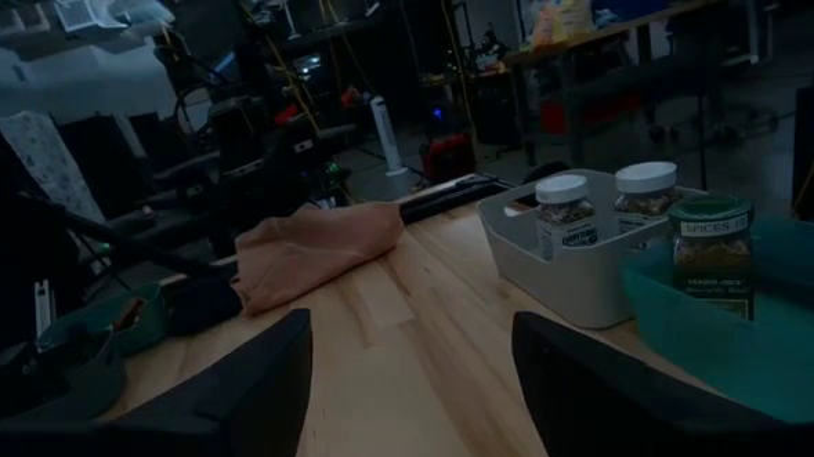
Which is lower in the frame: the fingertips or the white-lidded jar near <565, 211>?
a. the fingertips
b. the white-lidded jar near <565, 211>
a
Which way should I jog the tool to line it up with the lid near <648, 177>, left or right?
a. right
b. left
a
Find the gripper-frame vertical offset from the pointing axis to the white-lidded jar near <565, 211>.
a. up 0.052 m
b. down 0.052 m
b
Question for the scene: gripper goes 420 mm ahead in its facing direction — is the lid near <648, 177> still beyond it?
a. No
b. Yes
a
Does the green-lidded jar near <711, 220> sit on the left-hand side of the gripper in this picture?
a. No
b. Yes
a
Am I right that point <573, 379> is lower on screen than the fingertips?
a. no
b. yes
b
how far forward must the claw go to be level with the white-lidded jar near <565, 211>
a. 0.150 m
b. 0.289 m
b
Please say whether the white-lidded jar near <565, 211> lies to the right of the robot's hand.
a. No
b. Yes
b
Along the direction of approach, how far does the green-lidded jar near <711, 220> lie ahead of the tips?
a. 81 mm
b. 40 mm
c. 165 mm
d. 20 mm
c
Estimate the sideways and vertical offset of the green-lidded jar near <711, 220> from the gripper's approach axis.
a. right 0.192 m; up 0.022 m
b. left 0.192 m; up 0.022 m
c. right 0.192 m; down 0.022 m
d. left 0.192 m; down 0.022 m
c
